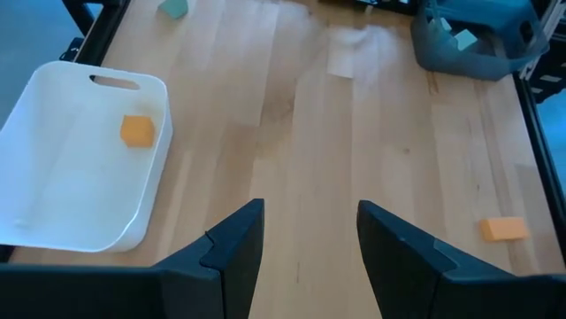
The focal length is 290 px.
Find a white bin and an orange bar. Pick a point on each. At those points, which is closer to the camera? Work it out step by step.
White bin: pixel (75, 159), depth ≈ 36.1 cm
Orange bar: pixel (504, 229), depth ≈ 40.8 cm
Depths: 36.1 < 40.8
Closer to the camera: white bin
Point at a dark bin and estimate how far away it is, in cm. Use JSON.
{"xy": [478, 40], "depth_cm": 57.1}
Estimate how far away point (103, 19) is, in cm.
44.3
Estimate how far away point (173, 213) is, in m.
0.358
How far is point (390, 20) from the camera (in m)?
0.568
